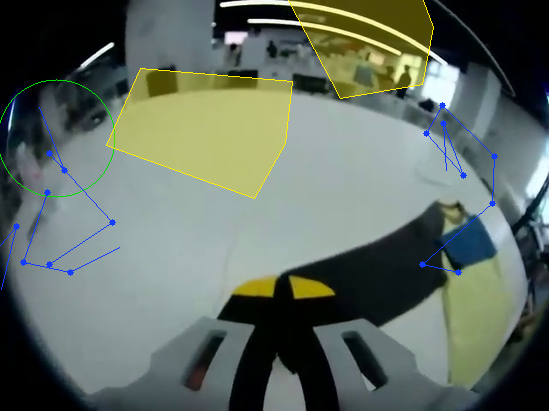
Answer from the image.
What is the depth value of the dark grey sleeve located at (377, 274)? The camera is 21 cm from the dark grey sleeve located at (377, 274).
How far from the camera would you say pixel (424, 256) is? Looks like 23 cm.
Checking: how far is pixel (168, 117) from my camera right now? I'd estimate 51 cm.
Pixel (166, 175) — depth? That's 30 cm.
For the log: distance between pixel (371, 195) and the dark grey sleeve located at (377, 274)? Roughly 16 cm.
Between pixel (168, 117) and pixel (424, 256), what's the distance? That's roughly 80 cm.
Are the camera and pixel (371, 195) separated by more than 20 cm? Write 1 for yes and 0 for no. 1
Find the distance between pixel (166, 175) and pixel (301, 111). I'd say 49 cm.
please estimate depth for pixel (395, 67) The camera is 342 cm from pixel (395, 67).
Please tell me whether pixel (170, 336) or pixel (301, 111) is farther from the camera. My answer is pixel (301, 111).
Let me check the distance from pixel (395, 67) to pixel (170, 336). Just about 625 cm.
